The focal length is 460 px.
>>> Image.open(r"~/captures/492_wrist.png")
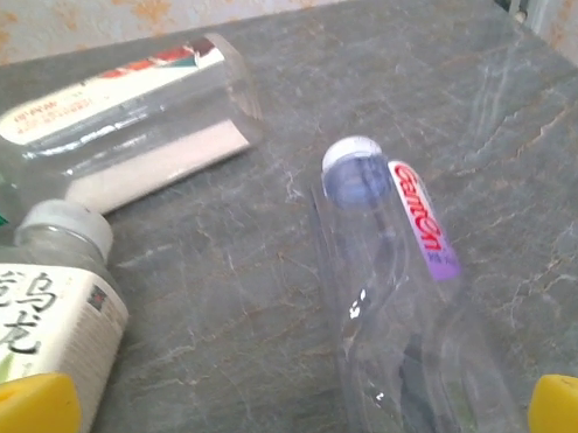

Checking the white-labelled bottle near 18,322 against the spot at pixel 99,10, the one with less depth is the white-labelled bottle near 18,322.
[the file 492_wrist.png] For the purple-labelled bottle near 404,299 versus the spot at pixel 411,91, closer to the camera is the purple-labelled bottle near 404,299.
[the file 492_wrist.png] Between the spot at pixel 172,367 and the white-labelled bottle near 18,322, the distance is 6.4 centimetres.
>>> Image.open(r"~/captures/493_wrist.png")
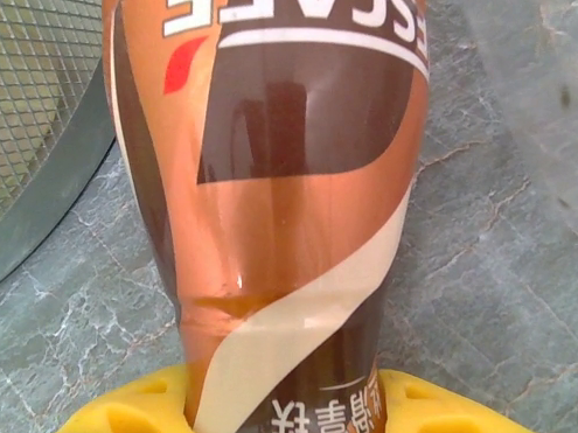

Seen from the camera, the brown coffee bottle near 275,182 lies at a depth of 6.3 centimetres.
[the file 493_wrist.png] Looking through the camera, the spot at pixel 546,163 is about 9.8 centimetres away.
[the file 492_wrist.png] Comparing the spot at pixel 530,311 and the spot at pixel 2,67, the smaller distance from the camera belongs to the spot at pixel 530,311.
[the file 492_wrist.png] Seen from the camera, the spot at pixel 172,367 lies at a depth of 19.9 centimetres.
